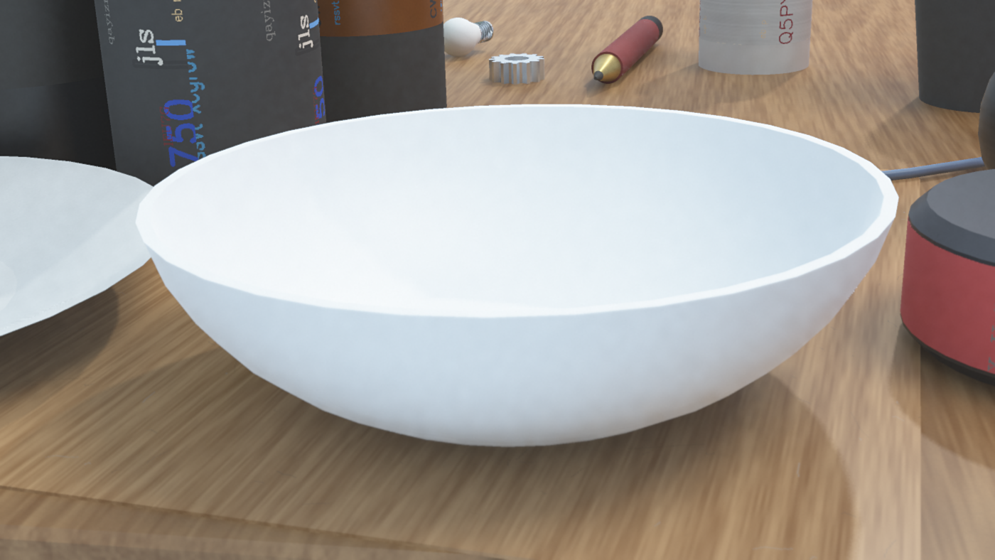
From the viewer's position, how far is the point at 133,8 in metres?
0.428

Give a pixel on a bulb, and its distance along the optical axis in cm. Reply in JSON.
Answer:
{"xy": [465, 35], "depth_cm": 72.2}

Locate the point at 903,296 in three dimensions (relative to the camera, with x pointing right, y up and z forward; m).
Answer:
(0.102, -0.004, 0.327)

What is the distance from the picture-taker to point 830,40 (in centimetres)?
74.9

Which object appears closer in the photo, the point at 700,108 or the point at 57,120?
the point at 57,120

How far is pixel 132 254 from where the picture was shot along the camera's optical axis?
35.0cm

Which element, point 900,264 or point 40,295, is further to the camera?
point 900,264

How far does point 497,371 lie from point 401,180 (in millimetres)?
151

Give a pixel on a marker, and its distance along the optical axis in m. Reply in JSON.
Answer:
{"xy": [626, 50], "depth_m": 0.662}

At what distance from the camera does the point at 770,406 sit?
0.295 meters

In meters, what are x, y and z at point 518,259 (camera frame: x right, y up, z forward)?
(0.006, 0.006, 0.364)

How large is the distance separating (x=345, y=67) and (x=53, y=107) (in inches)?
5.35

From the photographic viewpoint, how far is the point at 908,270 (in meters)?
0.321

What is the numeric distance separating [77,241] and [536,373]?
0.209 metres

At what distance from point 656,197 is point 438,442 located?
114 millimetres

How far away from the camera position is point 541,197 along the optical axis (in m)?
0.373

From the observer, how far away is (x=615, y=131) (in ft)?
1.219

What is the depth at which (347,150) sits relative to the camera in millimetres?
364

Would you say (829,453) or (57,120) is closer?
(829,453)
